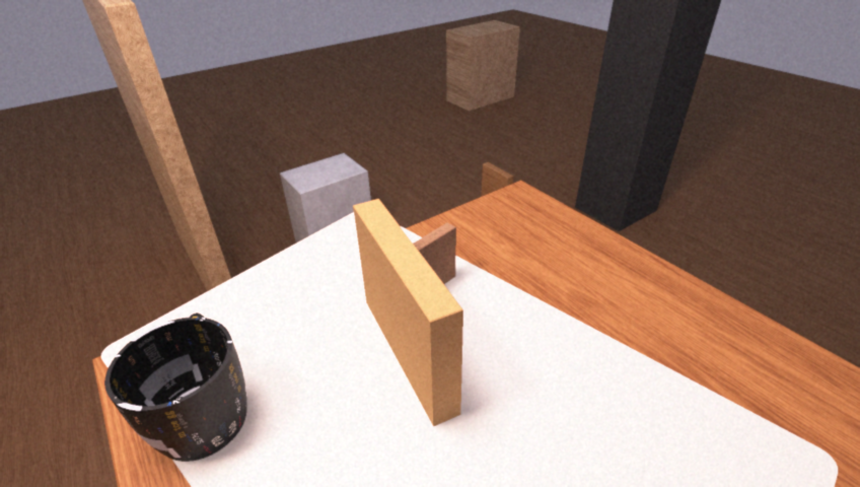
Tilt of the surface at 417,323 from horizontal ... 90°
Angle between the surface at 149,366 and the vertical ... 3°
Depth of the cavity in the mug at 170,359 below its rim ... 3.0 inches
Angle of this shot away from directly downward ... 53°
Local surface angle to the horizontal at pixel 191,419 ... 88°
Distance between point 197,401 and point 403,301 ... 6.6 inches
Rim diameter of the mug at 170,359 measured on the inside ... 3.3 inches
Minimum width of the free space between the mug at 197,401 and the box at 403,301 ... 5.2 inches
